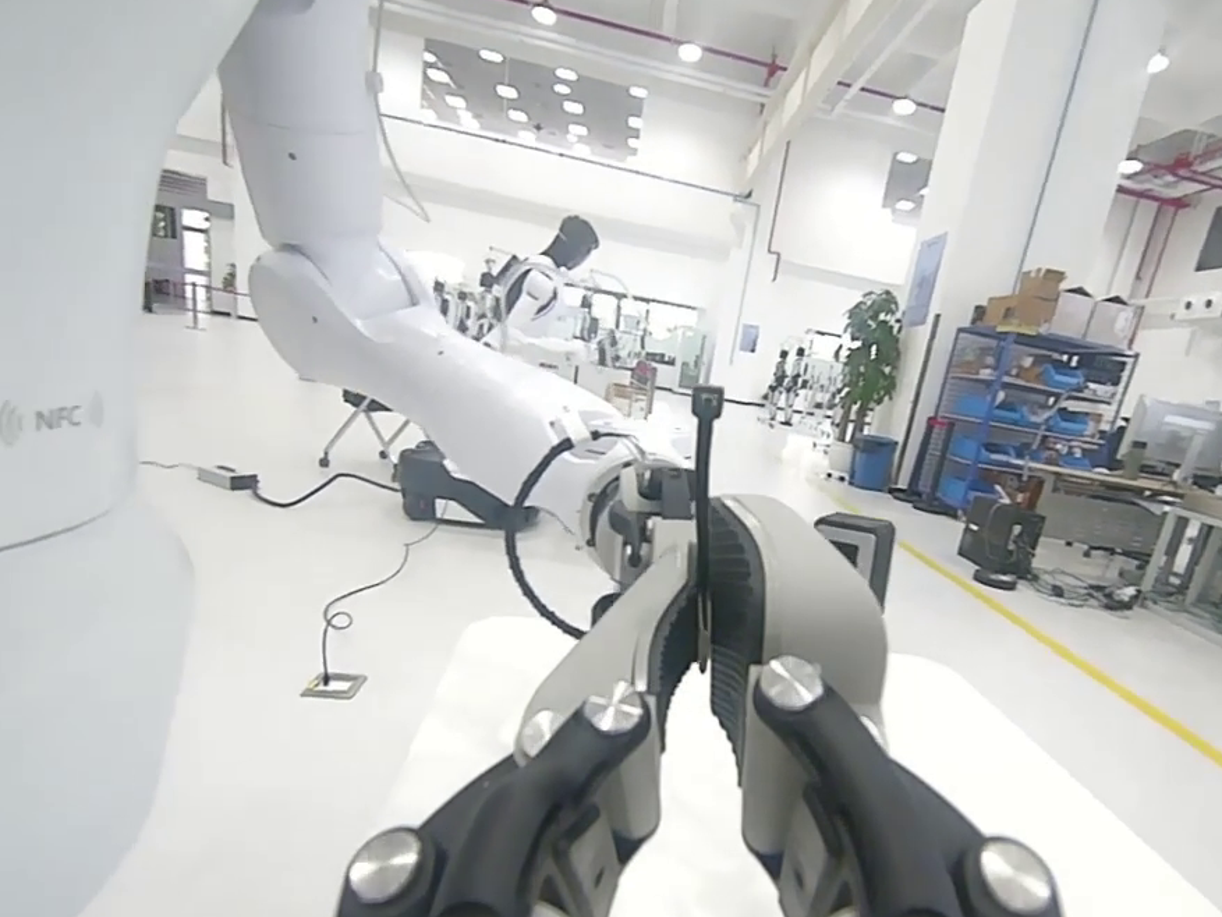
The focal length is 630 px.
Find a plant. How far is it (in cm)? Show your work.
Location: (872, 336)
Edges: (865, 427), (876, 291)
Size in the image = √((876 − 865)² + (427 − 291)²) = 136 px
Physical size ≈ 122.0 cm
Distance from the camera = focal length × physical size ÷ size in the image = 630 × 122.0 ÷ 136 = 565.1 cm
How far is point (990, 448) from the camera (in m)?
4.628
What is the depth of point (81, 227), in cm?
20.0
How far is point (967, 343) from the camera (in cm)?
466.2
